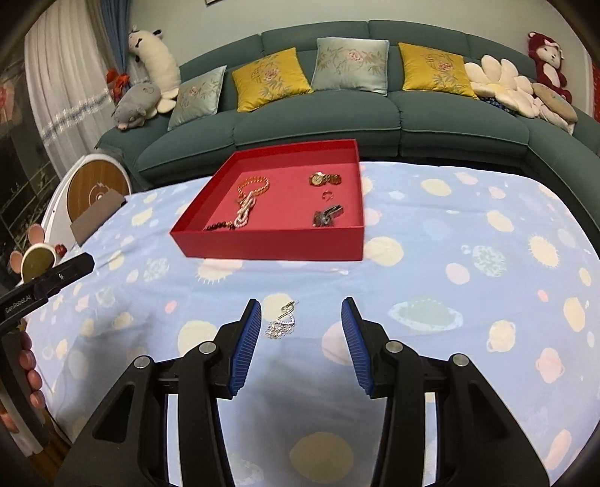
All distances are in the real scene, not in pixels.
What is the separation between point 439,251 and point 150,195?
62.8 centimetres

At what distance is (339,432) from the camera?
0.421 feet

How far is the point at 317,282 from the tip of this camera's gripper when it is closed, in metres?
0.106

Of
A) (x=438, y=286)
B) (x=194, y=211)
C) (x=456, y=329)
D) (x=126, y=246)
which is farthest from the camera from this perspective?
(x=126, y=246)

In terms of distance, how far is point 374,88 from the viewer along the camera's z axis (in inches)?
37.14

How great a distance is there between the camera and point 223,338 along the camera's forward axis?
0.260 feet

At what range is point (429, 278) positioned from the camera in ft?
0.686

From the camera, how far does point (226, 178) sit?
40.1 cm

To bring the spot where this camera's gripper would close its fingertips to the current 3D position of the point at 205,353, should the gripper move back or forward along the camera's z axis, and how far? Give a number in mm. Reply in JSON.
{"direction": "back", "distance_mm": 61}

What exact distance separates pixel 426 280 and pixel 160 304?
12.26 inches

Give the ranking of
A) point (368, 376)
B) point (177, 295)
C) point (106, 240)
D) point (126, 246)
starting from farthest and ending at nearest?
1. point (106, 240)
2. point (126, 246)
3. point (177, 295)
4. point (368, 376)

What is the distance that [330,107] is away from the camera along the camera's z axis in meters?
0.818

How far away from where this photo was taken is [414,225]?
0.266 m

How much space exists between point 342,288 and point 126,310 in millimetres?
291

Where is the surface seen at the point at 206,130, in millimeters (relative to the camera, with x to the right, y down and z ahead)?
(-455, -549, 962)

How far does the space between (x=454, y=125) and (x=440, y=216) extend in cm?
71.8

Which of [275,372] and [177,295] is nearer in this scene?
[275,372]

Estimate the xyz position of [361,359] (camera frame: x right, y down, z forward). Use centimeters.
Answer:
(2.3, 4.4, 7.7)

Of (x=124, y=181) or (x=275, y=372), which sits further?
(x=124, y=181)

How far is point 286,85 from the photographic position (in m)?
1.021

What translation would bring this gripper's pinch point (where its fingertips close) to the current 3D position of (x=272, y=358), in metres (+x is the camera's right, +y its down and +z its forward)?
(-0.026, 0.065, 0.054)

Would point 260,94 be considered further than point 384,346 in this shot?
Yes

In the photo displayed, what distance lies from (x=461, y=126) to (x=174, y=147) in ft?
4.347

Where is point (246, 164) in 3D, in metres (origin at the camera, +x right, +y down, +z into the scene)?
(-0.109, -0.159, 0.439)

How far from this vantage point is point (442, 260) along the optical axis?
0.221 meters

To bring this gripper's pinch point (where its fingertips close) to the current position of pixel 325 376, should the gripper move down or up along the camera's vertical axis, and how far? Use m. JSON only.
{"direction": "down", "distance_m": 0.073}

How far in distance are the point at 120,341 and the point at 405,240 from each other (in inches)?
15.08
